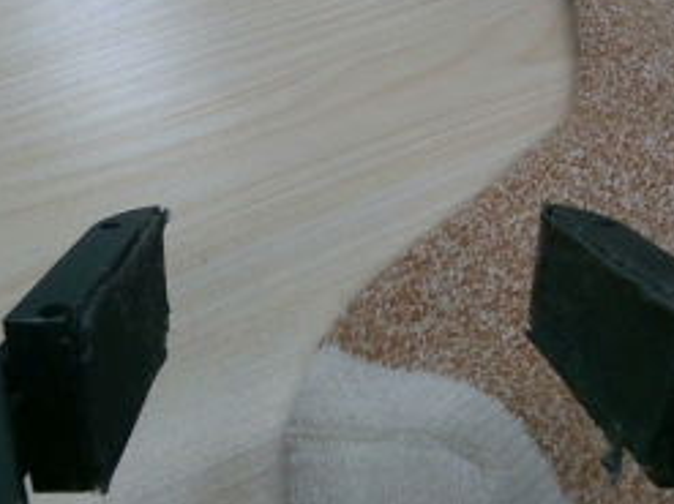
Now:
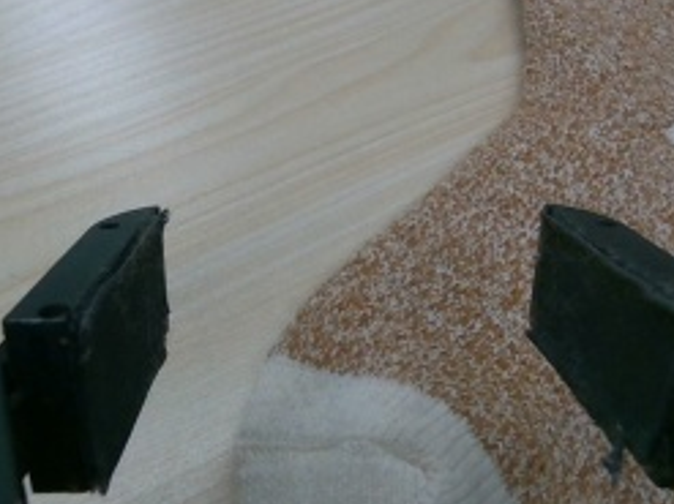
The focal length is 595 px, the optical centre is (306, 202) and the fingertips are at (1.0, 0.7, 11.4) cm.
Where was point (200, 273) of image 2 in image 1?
[250, 261]
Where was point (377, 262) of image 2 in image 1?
[429, 260]
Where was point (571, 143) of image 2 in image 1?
[628, 151]
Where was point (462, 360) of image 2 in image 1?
[515, 361]
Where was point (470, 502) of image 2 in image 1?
[527, 501]
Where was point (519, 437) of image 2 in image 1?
[574, 440]
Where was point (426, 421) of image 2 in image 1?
[482, 418]
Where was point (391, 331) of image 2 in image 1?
[443, 328]
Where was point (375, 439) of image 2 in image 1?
[431, 433]
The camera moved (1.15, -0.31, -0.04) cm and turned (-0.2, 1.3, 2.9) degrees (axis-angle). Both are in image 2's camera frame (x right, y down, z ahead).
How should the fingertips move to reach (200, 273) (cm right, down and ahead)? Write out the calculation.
In image 1: (250, 261)
Lens distortion: small
With the camera's turn undone = (250, 261) rotated by (0.2, -1.3, -2.9) degrees = (239, 262)
Disparity in x = 239 − 200 = 39 px
Pixels from centre = 239 − 306 = -67 px
Depth = (focal length × move right − pixels from centre × move ahead) ÷ disparity = (595 × 1.15 − (-67) × (-0.04)) ÷ 39 = (684.25 − 2.68) ÷ 39 = 681.57 ÷ 39 = 17.5 cm
Right of the camera = (x − centre x) × depth ÷ focal length = (200 − 306) × 17.5 ÷ 595 = -3.1 cm
Down from the camera = (y − centre y) × depth ÷ focal length = (273 − 202) × 17.5 ÷ 595 = 2.1 cm
From the fingertips = (right, down, depth) − fingertips = (-3.1, 2.1, 17.5) − (1.0, 0.7, 11.4) = (-4.1, 1.4, 6.1) cm
Would closing now pinch that exact spot? no
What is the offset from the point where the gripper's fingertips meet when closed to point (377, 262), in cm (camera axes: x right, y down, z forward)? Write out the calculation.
In image 1: (429, 260)
Lens distortion: small
With the camera's turn undone = (429, 260) rotated by (0.2, -1.3, -2.9) degrees = (418, 252)
Disparity in x = 418 − 377 = 41 px
Pixels from centre = 418 − 306 = 112 px
Depth = (focal length × move right − pixels from centre × move ahead) ÷ disparity = (595 × 1.15 − 112 × (-0.04)) ÷ 41 = (684.25 − (-4.48)) ÷ 41 = 688.73 ÷ 41 = 16.8 cm
Right of the camera = (x − centre x) × depth ÷ focal length = (377 − 306) × 16.8 ÷ 595 = 2.0 cm
Down from the camera = (y − centre y) × depth ÷ focal length = (262 − 202) × 16.8 ÷ 595 = 1.7 cm
From the fingertips = (right, down, depth) − fingertips = (2.0, 1.7, 16.8) − (1.0, 0.7, 11.4) = (1.0, 1.0, 5.4) cm
Would closing now pinch that exact spot? no
